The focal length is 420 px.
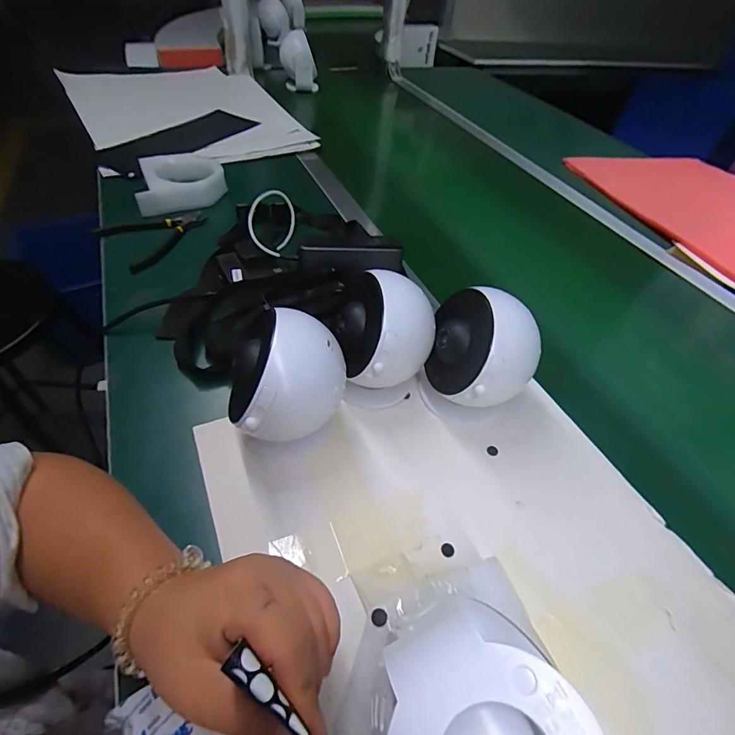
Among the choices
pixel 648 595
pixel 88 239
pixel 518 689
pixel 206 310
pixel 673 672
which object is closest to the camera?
pixel 518 689

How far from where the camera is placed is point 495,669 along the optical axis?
174 millimetres

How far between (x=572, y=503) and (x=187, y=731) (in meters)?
0.317

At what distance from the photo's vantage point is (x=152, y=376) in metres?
0.441

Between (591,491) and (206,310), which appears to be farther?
(206,310)

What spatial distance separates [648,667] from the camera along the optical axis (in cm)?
29.1

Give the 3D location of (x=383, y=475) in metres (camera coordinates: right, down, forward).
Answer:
(0.014, 0.096, 0.373)

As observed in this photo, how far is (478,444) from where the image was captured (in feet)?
1.323

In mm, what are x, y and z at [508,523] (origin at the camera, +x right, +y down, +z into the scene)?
(119, 131, 353)

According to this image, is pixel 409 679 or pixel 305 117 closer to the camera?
pixel 409 679

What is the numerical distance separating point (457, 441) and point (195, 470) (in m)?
0.242

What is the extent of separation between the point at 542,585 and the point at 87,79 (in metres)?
1.405

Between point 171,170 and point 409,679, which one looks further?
point 171,170

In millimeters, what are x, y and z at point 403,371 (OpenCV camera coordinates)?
(33, 4, 387)

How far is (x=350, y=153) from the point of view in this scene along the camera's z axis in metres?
1.301

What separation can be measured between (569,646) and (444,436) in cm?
18.4

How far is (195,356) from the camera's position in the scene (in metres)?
0.448

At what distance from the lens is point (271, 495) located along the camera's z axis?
1.170ft

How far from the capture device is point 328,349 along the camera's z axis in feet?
1.086

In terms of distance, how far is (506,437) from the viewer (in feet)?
1.335

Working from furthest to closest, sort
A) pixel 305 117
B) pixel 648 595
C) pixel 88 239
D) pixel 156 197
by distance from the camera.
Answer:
pixel 305 117 → pixel 156 197 → pixel 88 239 → pixel 648 595

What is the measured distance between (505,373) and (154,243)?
52.0 centimetres

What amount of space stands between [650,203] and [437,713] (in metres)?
1.065
